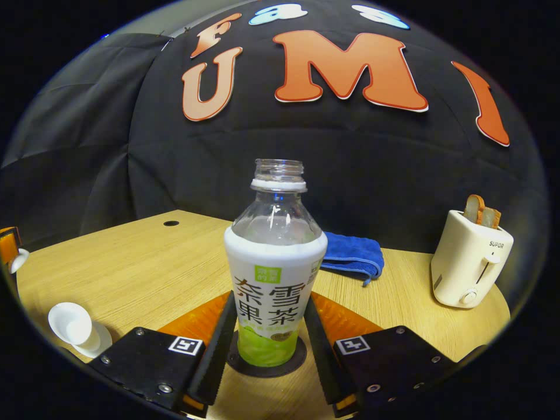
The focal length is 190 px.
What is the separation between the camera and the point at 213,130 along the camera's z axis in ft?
1.535

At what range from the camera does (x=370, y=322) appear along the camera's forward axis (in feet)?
0.282

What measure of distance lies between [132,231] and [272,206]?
559mm

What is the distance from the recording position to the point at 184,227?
483 millimetres

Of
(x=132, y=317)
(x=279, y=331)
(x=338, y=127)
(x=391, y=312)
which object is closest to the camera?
(x=279, y=331)

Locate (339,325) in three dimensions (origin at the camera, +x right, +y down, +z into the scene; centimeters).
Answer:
(3.7, 7.8, 8.9)

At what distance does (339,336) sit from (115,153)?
3.236 ft

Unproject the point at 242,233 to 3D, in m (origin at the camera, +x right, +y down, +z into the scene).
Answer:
(-0.019, 0.013, 0.092)

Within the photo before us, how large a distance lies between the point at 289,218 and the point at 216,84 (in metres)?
0.576

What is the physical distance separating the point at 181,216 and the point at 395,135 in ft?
2.151

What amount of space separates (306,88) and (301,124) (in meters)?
0.099

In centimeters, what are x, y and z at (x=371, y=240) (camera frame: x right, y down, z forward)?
(20.9, 7.7, 38.5)

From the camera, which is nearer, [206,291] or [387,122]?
[206,291]

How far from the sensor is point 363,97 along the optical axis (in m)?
0.284

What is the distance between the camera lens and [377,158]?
0.326 meters

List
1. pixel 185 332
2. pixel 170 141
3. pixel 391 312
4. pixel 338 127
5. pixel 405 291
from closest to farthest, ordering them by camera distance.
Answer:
pixel 185 332, pixel 391 312, pixel 405 291, pixel 338 127, pixel 170 141

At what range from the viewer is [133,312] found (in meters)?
0.159

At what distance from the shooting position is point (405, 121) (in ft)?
0.873

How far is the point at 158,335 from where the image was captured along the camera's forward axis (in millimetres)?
59

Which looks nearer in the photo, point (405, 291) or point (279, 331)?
point (279, 331)

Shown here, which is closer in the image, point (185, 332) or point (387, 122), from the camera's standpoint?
point (185, 332)

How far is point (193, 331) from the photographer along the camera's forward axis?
77 millimetres

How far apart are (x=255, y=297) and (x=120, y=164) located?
3.022 ft
